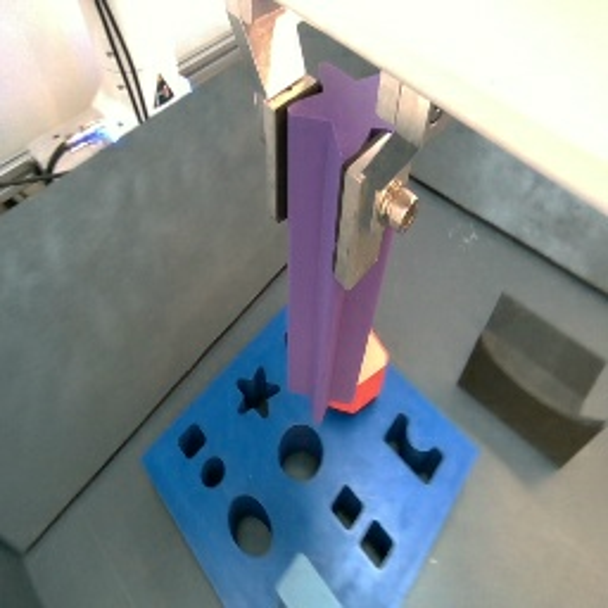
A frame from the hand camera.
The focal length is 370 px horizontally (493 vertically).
At which pixel can you see any board, and how far away, in centimetres?
Answer:
(238, 511), 35 cm
Tell me the distance from the viewpoint to point (559, 587). Report lengths in centimetres. Roughly is fine. Leave out the unit.
Answer:
34
Camera distance of point (350, 260)? Report lengths in centimetres. Roughly is fine. Leave out the unit.
Answer:
14
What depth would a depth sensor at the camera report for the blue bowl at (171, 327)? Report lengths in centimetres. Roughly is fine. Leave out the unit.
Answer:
not visible
